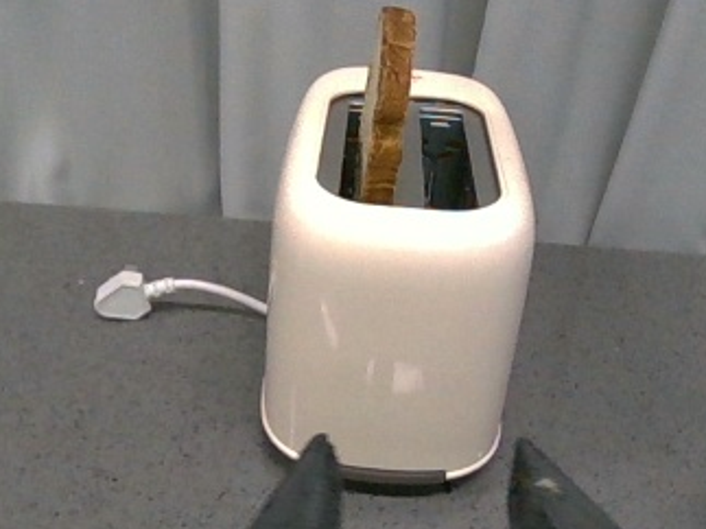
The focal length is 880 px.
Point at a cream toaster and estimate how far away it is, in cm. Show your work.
Location: (398, 294)
Endpoints: (272, 266), (525, 286)
Span in pixels = sqrt((525 - 272)**2 + (286 - 266)**2) = 254 px
Physical span ~ 12.2 cm
Distance = focal length * physical span / span in pixels = 880 * 12.2 / 254 = 42.3 cm
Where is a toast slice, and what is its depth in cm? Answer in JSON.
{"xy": [390, 103], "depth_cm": 39.2}
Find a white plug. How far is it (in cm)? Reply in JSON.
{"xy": [130, 294], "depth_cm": 59.3}
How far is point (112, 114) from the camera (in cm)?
69.3
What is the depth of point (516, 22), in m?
0.615
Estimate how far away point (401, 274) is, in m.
0.400
